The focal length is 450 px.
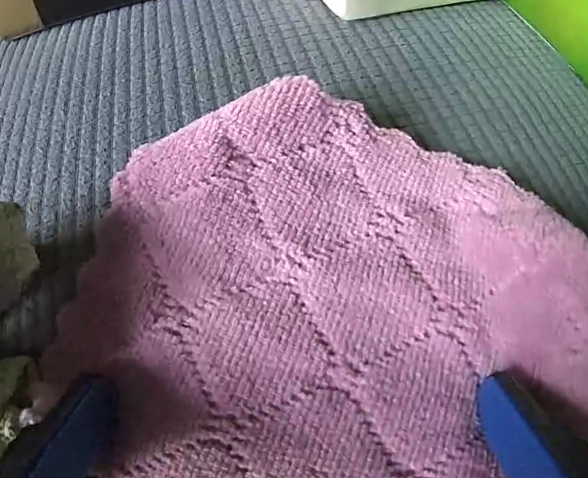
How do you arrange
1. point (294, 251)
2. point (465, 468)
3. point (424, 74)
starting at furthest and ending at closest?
point (424, 74)
point (294, 251)
point (465, 468)

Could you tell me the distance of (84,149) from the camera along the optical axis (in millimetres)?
146

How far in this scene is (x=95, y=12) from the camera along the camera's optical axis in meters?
0.193

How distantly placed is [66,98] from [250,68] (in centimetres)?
7.7

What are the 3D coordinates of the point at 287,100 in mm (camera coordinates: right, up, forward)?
(-2, 42, 131)

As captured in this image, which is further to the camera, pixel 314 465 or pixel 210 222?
pixel 210 222

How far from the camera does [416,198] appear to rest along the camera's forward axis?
12.9 centimetres

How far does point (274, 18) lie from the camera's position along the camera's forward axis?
183 mm

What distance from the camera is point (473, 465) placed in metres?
0.093

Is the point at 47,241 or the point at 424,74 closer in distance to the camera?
the point at 47,241

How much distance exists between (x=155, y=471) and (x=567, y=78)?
0.226m

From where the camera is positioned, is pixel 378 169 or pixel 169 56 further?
pixel 169 56

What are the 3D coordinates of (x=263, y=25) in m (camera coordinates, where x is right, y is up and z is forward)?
(-0.013, 0.093, 0.180)

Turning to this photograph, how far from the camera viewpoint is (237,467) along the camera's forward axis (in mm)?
94

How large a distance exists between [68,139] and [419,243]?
0.420 ft

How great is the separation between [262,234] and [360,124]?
0.047 metres

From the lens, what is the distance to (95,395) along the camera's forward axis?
0.091m

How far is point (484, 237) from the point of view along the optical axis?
0.390ft

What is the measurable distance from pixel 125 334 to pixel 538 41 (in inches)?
8.74

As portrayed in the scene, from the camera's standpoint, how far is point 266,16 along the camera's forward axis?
18.4 centimetres

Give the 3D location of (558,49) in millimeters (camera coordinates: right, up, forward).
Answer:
(128, 94, 178)

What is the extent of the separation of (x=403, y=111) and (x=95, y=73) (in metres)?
0.126

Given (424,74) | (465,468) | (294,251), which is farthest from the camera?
(424,74)
